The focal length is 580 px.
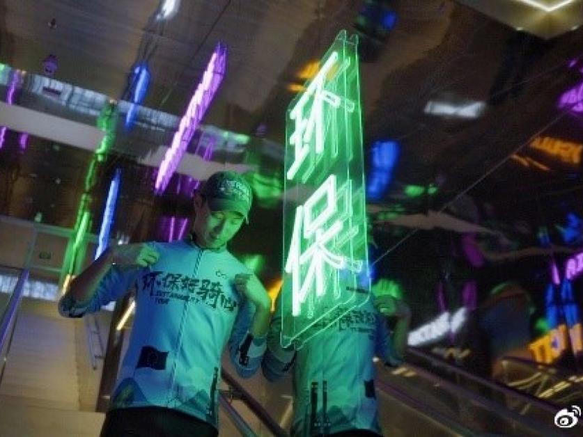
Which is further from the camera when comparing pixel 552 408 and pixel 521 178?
pixel 521 178

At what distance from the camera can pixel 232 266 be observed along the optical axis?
7.91ft

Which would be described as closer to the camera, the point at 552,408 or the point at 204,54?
the point at 552,408

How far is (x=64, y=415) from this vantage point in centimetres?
388

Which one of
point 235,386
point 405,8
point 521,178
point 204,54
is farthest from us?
point 521,178

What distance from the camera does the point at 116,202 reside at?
10.7 m

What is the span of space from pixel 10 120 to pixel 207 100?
3.61m

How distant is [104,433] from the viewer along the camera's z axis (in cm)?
197

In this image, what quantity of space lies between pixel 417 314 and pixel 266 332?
5372 millimetres

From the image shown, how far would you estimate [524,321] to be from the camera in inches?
261

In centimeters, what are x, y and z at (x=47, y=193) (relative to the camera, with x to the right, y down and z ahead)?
(-504, -53, 1216)

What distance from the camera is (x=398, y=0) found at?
459 cm

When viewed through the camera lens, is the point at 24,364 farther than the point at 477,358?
No

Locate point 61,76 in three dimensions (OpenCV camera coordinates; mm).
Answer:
(-2512, -1560, 6436)

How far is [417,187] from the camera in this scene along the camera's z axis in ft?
22.3

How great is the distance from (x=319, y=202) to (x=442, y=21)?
252 centimetres

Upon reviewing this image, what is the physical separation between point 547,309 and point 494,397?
1.80 meters

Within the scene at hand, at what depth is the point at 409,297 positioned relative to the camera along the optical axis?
7389mm

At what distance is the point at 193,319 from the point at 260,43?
12.3ft

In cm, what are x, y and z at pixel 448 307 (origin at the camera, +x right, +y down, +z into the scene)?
(198, 112, 720)

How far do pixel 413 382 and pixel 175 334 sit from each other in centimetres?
356

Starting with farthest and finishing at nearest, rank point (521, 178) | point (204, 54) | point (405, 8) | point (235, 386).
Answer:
1. point (521, 178)
2. point (204, 54)
3. point (405, 8)
4. point (235, 386)

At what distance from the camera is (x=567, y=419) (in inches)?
135
